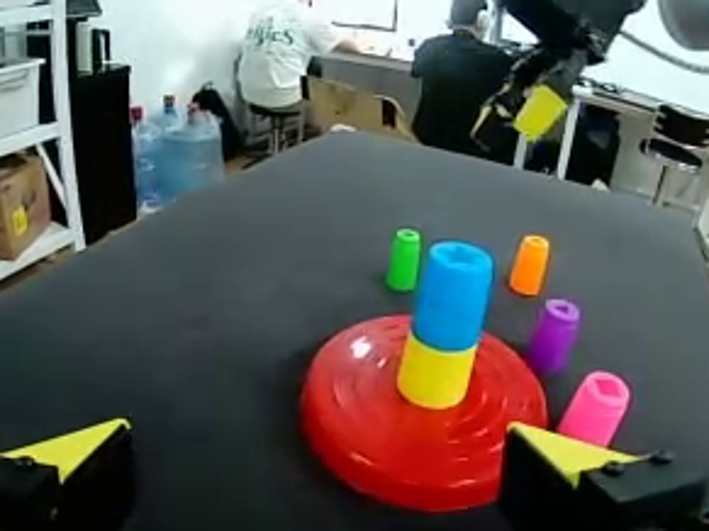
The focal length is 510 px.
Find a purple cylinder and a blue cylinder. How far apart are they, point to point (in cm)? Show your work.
Purple cylinder: at (554, 334), depth ~ 36.9 cm
Blue cylinder: at (456, 269), depth ~ 28.1 cm
Difference across the image ~ 12.3 cm
Depth difference = 36.9 - 28.1 = 8.8 cm
Distance = sqrt(difference across the image**2 + depth difference**2) = sqrt(12.3**2 + 8.8**2) = 15.1 cm
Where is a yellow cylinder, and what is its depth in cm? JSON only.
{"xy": [434, 378], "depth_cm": 30.6}
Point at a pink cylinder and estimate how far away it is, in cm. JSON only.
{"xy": [598, 407], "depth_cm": 28.0}
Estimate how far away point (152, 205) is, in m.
2.21
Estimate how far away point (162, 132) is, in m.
2.11
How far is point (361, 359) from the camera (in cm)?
35.6
